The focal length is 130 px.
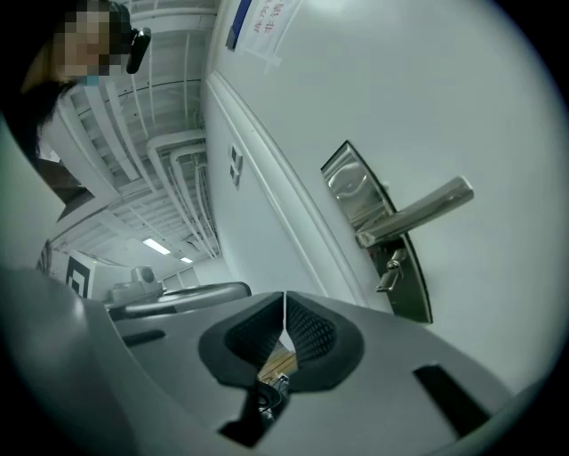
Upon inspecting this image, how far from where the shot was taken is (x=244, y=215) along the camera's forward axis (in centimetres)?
70.1

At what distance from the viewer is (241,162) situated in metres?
0.495

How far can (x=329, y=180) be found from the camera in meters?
0.213

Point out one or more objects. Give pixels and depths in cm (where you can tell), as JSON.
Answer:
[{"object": "key", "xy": [388, 272], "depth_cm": 17.0}, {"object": "handle", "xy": [416, 212]}, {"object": "door lock", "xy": [378, 234], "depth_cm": 12.6}]

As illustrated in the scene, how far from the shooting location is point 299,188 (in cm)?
29.1

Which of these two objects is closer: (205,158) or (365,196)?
(365,196)

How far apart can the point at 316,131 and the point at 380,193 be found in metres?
0.149

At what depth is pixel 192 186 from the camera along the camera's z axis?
1572 millimetres

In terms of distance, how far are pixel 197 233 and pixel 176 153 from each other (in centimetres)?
210.6

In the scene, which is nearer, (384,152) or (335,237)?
(384,152)

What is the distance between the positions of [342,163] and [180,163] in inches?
59.89

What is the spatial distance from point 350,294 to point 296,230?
198 mm

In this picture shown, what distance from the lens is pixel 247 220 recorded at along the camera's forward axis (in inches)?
27.17

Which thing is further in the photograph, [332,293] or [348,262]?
[332,293]

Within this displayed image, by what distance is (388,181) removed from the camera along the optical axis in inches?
5.73

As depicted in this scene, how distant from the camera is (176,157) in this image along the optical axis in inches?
36.69

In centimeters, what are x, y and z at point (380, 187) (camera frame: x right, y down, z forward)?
(12.7, -5.5, 15.3)

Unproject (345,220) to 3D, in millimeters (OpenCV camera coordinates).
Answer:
(108, -15, 226)
